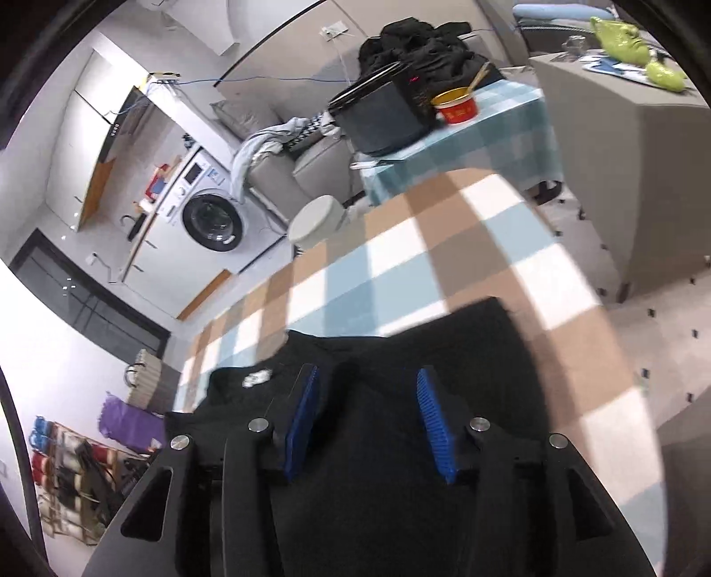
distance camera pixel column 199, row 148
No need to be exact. About 128 cm from the camera.
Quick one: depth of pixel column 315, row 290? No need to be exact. Roughly 36 cm.
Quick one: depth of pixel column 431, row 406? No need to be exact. Maybe 9 cm.
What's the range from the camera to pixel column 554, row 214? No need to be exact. Depth: 71 cm.
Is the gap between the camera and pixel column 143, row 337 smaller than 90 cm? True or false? false
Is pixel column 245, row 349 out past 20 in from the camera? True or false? false
